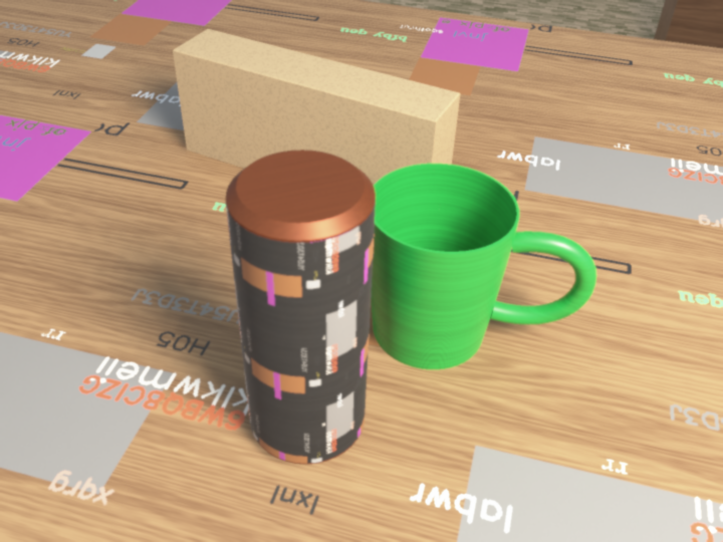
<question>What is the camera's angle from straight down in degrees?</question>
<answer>approximately 49 degrees</answer>
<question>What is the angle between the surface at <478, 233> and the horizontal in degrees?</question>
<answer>approximately 86 degrees</answer>
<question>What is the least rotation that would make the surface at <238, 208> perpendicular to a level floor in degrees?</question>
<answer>approximately 46 degrees</answer>
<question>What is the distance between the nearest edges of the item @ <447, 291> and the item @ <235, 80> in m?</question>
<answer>approximately 0.053 metres</answer>
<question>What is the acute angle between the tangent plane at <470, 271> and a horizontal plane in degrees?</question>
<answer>approximately 87 degrees</answer>
